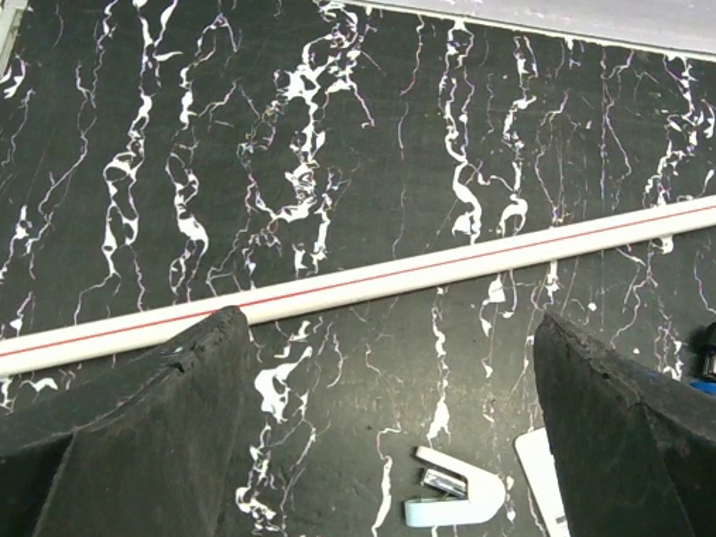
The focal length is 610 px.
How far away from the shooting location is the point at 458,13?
553 mm

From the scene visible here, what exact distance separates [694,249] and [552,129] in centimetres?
15.8

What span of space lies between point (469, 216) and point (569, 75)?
173 mm

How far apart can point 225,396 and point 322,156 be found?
391mm

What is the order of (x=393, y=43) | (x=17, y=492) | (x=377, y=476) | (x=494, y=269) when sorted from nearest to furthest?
(x=17, y=492)
(x=377, y=476)
(x=494, y=269)
(x=393, y=43)

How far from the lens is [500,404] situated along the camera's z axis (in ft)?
1.504

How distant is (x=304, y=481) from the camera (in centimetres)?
43.9

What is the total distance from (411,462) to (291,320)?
0.450ft

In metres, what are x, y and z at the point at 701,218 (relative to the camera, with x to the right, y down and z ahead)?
(0.285, -0.042, 0.485)

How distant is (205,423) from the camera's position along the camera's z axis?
0.398 feet

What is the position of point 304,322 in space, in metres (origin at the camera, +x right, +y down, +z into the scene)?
(-0.040, 0.041, 0.468)

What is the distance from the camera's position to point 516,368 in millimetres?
466

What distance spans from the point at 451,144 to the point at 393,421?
23.3 centimetres

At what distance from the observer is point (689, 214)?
48.4 centimetres

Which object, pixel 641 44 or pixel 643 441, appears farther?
pixel 641 44

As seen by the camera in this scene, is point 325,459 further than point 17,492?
Yes

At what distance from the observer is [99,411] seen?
0.286 ft

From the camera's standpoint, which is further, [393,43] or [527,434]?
[393,43]

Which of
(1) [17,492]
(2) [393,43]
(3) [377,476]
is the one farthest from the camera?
(2) [393,43]

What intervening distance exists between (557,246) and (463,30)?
8.73 inches

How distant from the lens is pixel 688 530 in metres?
0.069

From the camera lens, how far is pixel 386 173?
50.5 centimetres

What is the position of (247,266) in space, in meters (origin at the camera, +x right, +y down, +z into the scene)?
(-0.084, -0.002, 0.478)
